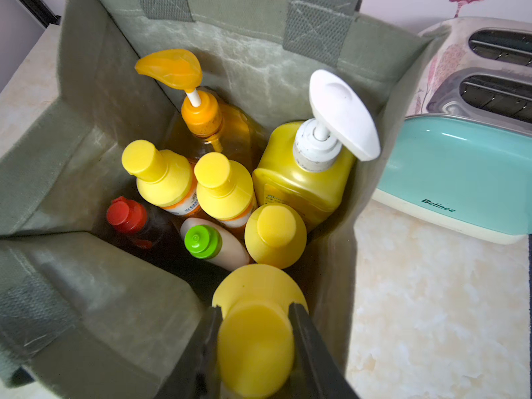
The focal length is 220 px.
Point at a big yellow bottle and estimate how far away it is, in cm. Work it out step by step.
Location: (300, 175)
Opposite edges: (278, 127), (348, 174)
Apparent size = √((348 − 278)² + (174 − 127)²) = 84 px
Actual size ≈ 7.7 cm
Depth = focal length × actual size ÷ apparent size = 220 × 7.7 ÷ 84 = 20.2 cm
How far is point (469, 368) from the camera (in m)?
0.319
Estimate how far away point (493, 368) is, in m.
0.317
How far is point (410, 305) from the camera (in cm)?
34.6
